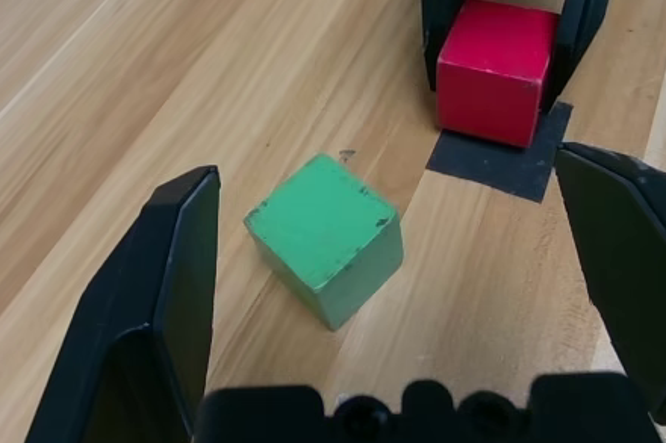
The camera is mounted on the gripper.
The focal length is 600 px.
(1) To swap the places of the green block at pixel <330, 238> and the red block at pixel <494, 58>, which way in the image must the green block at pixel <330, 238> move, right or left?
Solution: right
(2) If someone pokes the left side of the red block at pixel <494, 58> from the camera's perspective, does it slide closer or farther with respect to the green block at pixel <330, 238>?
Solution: farther
